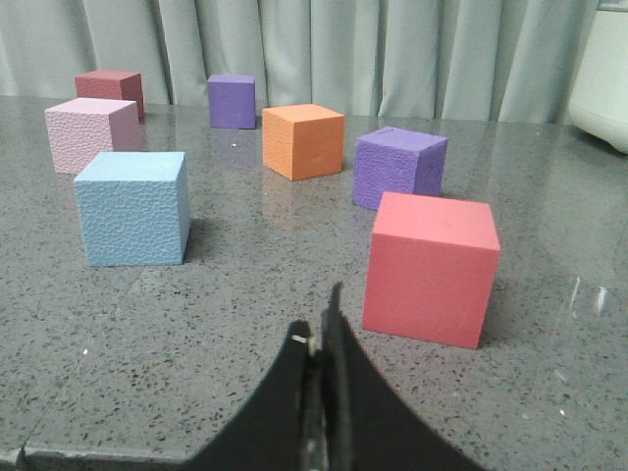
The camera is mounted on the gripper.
How far is pixel 270,200 from where the picture was taken (inches)? Answer: 16.8 inches.
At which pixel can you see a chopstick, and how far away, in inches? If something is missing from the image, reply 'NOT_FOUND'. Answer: NOT_FOUND
